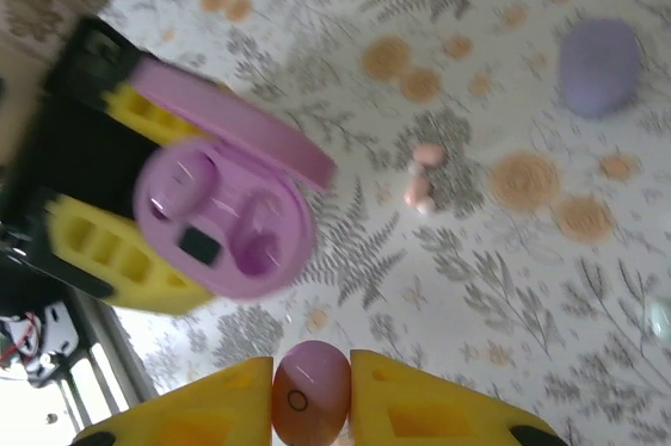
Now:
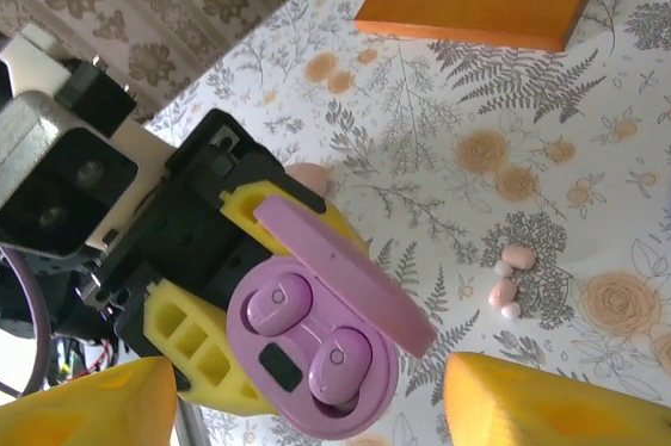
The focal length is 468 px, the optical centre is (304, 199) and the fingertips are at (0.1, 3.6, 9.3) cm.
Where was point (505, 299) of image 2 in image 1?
[420, 197]
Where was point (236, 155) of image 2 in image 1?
[116, 59]
